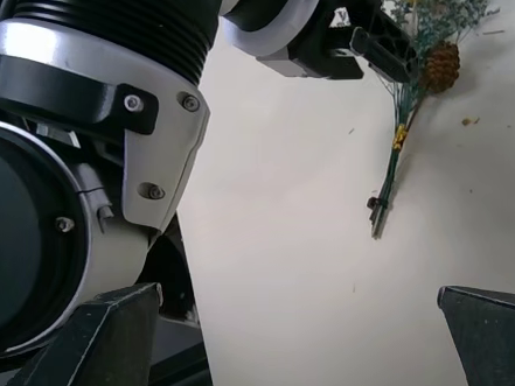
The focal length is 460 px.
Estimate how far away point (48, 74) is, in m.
0.130
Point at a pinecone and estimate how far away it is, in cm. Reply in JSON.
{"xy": [444, 61], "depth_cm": 34.4}
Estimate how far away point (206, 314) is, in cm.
32.2
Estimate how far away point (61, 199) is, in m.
0.129
